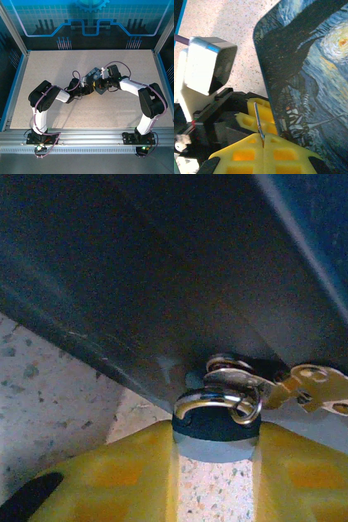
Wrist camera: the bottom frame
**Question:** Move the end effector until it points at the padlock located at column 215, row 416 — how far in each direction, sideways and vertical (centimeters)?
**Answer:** 0.0 centimeters to the right, 1.3 centimeters up

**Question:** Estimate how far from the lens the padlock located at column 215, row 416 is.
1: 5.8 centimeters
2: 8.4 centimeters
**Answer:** 2

